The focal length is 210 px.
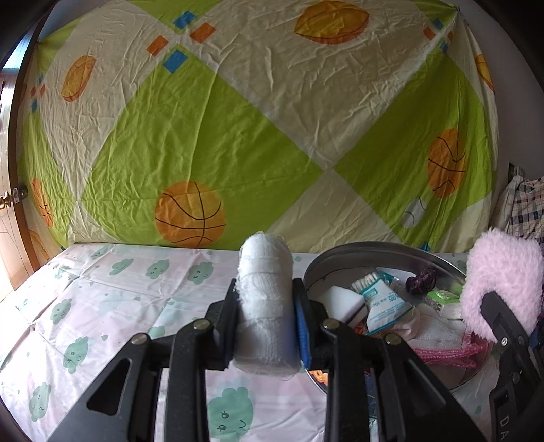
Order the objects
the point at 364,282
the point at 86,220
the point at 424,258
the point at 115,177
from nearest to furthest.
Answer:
1. the point at 364,282
2. the point at 424,258
3. the point at 115,177
4. the point at 86,220

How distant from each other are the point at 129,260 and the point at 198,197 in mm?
219

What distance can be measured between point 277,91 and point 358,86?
14.0cm

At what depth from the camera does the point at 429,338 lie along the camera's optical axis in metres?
0.151

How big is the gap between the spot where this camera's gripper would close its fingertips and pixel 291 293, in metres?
0.029

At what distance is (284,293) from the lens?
0.101m

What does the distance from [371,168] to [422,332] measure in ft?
0.950

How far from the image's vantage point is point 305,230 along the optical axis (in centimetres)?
40.2

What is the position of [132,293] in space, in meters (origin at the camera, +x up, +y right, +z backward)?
(-0.102, -0.222, -0.285)

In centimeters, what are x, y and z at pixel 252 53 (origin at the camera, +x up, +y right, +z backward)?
(28.7, -2.2, -24.2)

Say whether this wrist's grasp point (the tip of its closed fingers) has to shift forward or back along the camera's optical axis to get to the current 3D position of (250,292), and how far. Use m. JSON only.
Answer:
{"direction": "back", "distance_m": 0.031}

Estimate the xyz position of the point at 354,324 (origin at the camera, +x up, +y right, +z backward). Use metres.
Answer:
(-0.095, 0.091, -0.186)

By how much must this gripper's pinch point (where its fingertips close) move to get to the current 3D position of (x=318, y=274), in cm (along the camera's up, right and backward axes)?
(-2.6, 7.6, -16.0)

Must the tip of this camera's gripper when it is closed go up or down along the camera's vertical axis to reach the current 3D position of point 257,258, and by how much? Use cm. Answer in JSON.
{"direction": "up", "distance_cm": 2.1}

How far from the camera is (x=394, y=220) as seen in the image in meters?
0.374

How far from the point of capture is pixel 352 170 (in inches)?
13.29

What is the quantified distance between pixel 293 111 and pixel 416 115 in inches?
9.99

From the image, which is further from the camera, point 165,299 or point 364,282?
point 165,299

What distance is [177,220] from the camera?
37.4 centimetres

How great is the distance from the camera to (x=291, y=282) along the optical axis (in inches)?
4.40

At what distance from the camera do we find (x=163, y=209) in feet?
1.188

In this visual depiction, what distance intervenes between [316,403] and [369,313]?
4.18 inches

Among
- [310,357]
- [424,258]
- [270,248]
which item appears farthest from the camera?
[424,258]

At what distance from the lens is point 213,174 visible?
0.330 metres

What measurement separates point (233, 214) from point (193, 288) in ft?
0.489

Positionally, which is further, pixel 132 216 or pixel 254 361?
pixel 132 216

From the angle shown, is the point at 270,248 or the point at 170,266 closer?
the point at 270,248
